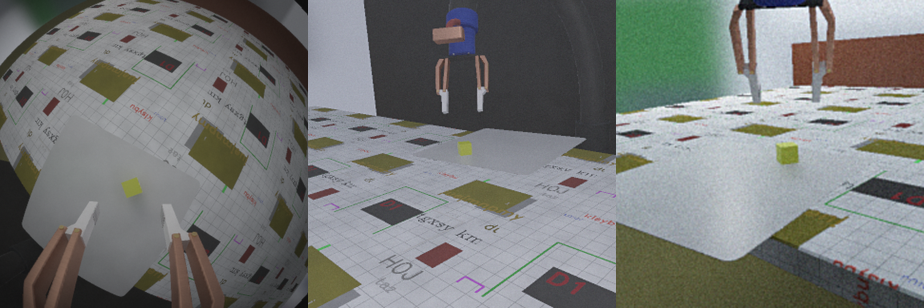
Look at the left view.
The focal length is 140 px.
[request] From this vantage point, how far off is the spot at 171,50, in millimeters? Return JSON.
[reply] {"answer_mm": 306}
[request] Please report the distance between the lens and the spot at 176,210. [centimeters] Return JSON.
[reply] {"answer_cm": 22.8}
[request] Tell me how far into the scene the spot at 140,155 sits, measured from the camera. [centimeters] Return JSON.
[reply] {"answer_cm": 24.2}
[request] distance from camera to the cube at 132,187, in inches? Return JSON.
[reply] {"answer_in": 8.1}
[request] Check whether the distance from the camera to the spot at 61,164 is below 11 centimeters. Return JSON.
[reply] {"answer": false}
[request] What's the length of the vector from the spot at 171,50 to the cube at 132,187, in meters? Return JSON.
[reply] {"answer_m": 0.368}
